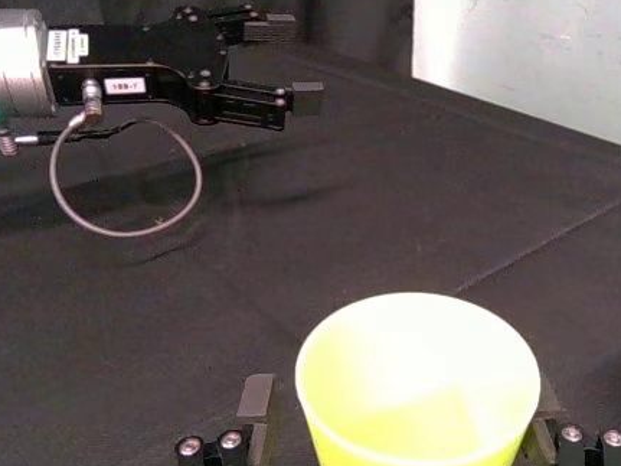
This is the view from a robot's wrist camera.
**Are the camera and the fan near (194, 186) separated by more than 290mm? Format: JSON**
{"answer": null}

**What is the depth value of the yellow-green cup near (414, 401) in millimetres? Format: JSON**
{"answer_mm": 186}

**Is it the spot at pixel (43, 260) or the spot at pixel (507, 45) that's closer to the camera? Format: JSON**
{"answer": "spot at pixel (43, 260)"}

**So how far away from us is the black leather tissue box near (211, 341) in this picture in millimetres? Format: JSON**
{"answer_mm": null}

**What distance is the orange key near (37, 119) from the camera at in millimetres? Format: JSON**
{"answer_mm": null}

